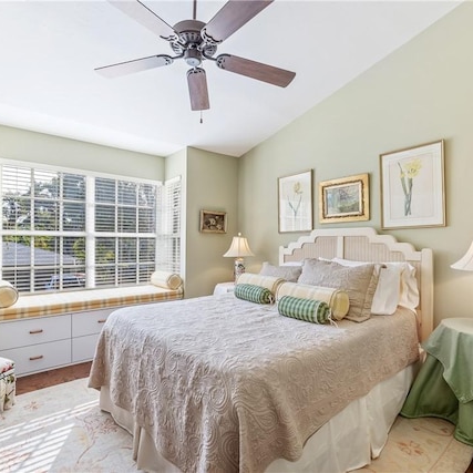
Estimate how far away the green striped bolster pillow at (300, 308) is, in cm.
211.9
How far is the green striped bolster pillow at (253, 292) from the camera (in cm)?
272.2
